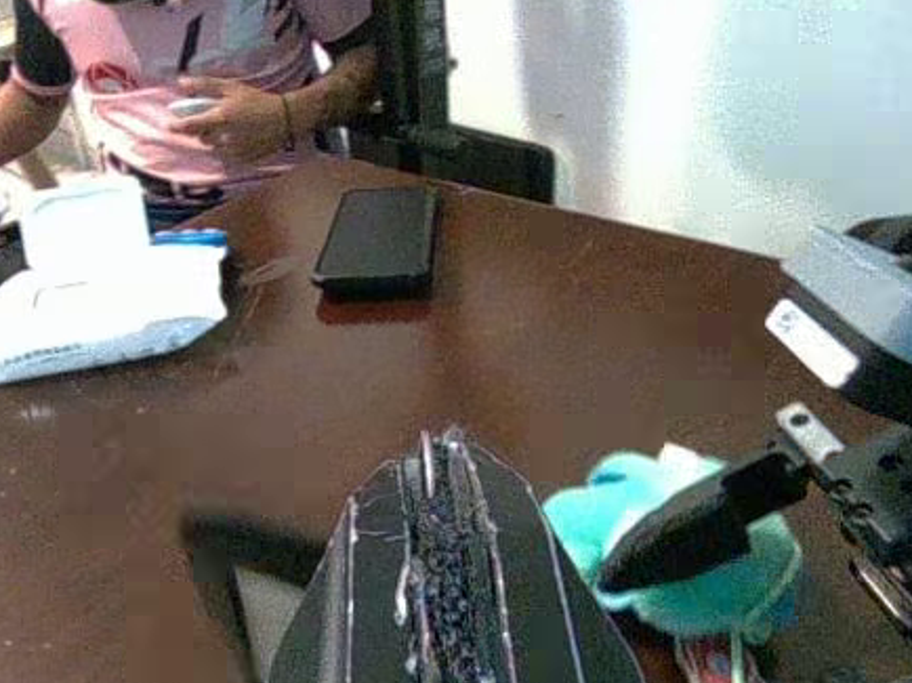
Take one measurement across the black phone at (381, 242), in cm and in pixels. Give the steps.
Real span: about 7.4 cm
Edge pixels: (326, 242), (433, 242)
Apparent span = 433 - 326 = 107 px
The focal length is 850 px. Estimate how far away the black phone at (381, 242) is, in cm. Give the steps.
Distance from the camera = focal length * real span / apparent span = 850 * 7.4 / 107 = 58.8 cm
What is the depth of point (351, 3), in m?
1.055
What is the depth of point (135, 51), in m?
1.011
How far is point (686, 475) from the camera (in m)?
0.307
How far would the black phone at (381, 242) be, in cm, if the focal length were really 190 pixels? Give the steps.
Distance from the camera = focal length * real span / apparent span = 190 * 7.4 / 107 = 13.1 cm
